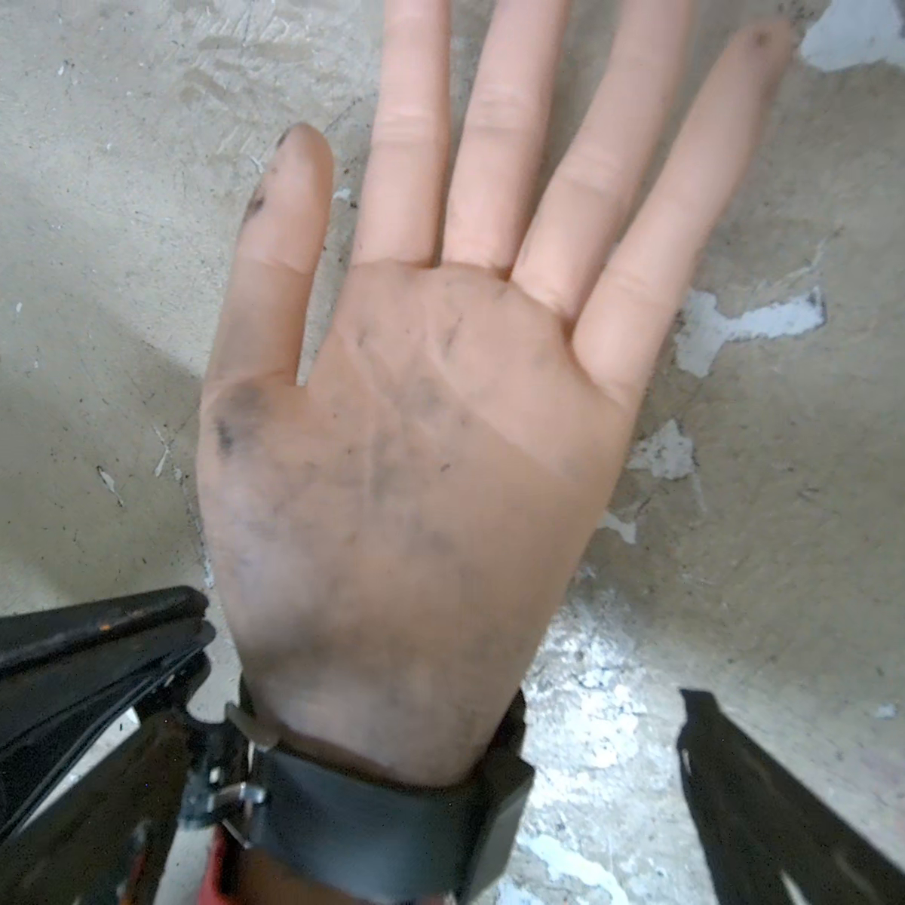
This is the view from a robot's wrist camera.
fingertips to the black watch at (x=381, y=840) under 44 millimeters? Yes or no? yes
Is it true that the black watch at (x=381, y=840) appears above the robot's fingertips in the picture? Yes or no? no
